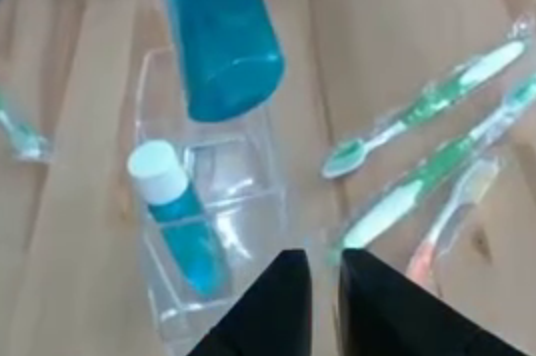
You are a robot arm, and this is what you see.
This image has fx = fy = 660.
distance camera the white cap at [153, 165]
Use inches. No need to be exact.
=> 11 inches
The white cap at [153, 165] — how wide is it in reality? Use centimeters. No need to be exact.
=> 2 centimeters
